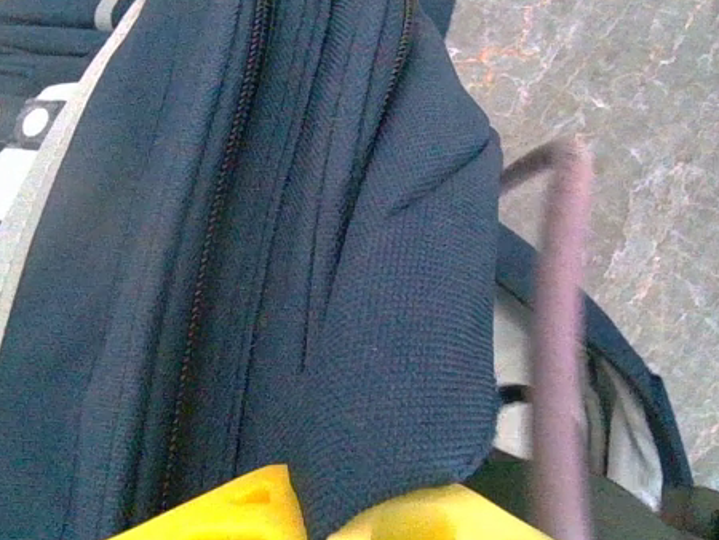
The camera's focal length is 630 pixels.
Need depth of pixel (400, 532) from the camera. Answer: 72 mm
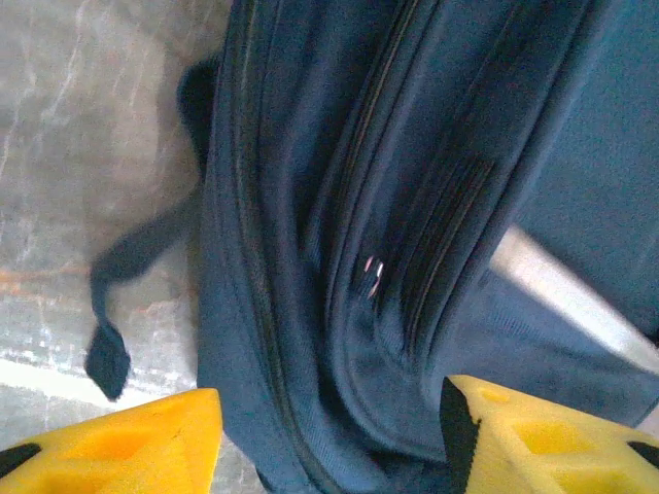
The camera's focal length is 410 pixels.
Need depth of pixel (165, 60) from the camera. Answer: 141 mm
